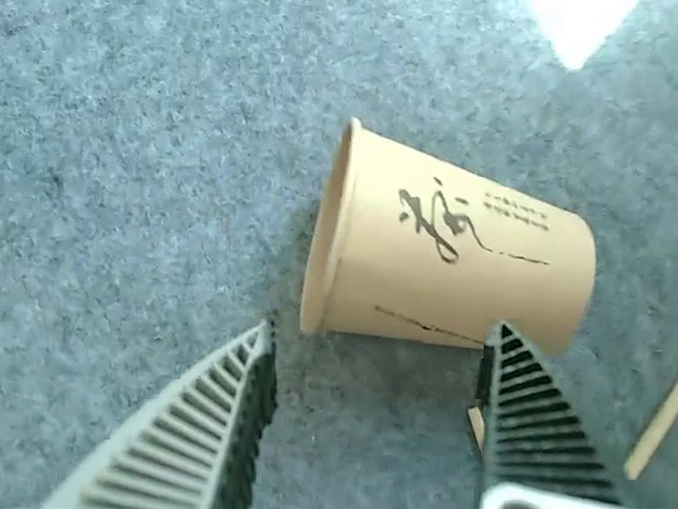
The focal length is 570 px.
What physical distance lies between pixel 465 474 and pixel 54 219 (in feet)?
0.57

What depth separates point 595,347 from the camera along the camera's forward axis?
0.22 metres

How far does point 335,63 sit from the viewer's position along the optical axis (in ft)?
0.70

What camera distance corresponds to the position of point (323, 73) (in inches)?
8.33

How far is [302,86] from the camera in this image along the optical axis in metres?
0.21

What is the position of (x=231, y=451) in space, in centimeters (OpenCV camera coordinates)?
(-1.7, 3.2, 9.3)

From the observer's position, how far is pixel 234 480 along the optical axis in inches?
3.66

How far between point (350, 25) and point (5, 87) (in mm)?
125

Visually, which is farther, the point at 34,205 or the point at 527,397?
the point at 34,205

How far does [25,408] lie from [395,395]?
0.436 feet

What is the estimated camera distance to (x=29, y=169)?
0.20m

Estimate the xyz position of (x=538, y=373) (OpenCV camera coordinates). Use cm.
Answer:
(3.7, 2.2, 10.8)

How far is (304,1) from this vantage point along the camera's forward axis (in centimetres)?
21.0

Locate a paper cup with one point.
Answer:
(443, 259)

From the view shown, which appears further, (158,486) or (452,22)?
(452,22)

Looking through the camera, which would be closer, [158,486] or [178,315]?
[158,486]

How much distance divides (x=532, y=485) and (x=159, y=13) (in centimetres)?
19.3

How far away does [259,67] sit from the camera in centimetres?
20.8
